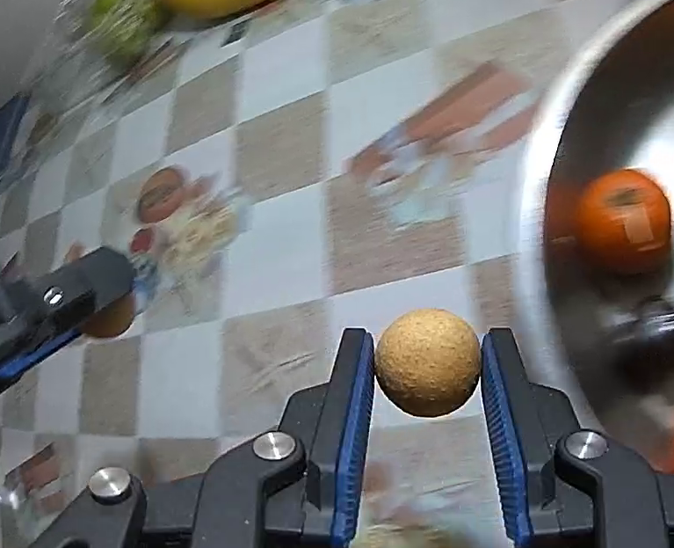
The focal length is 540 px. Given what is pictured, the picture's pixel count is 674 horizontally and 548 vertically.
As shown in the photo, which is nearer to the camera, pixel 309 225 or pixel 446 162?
pixel 446 162

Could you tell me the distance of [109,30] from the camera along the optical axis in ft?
1.312

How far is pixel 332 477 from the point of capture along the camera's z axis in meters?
0.077

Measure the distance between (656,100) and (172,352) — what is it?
273 millimetres

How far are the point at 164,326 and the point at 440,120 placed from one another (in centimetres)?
19.1

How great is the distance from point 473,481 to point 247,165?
0.210 meters

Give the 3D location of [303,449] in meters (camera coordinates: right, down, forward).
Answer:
(-0.006, 0.028, 0.083)

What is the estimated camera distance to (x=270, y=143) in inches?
11.89

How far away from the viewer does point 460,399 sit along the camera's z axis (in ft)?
0.407

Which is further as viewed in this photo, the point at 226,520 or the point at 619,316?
the point at 619,316

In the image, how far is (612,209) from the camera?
160mm

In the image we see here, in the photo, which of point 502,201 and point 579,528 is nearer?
point 579,528

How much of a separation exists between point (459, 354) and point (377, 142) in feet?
0.532

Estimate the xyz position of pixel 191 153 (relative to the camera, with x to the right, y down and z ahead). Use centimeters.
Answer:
(-9.8, -7.6, 34.0)

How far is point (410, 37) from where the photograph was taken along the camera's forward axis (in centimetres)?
27.2

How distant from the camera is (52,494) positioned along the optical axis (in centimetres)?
31.8

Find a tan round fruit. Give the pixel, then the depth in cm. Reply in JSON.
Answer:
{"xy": [427, 376], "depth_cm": 12.2}

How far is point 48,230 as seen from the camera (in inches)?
16.53

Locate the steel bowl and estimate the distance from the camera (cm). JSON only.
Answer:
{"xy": [599, 94], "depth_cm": 18.0}
